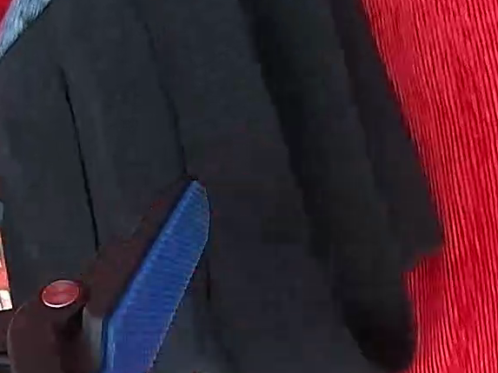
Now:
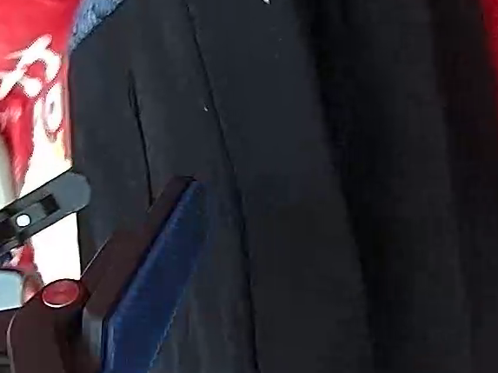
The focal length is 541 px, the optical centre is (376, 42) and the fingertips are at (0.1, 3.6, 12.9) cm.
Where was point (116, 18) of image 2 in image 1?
[44, 18]
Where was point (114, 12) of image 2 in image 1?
[42, 12]
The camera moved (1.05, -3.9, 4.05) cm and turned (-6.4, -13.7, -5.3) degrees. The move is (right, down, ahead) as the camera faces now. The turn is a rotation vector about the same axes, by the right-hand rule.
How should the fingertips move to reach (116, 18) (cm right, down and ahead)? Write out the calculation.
Same point in image 1: (44, 18)
Lens distortion: too large to triangulate
Estimated depth: about 20.0 cm
Right of the camera: about -10.5 cm
Down from the camera: about -0.9 cm
From the fingertips = (right, down, depth) - fingertips = (-10.5, -0.9, 20.0) - (0.1, 3.6, 12.9) = (-10.6, -4.5, 7.1) cm
Between the fingers? no
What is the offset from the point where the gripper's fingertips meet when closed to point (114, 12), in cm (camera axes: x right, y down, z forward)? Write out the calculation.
Same point in image 1: (42, 12)
Lens distortion: too large to triangulate
Estimated depth: about 20.0 cm
Right of the camera: about -10.6 cm
Down from the camera: about -1.2 cm
From the fingertips = (right, down, depth) - fingertips = (-10.6, -1.2, 20.0) - (0.1, 3.6, 12.9) = (-10.7, -4.8, 7.1) cm
Between the fingers? no
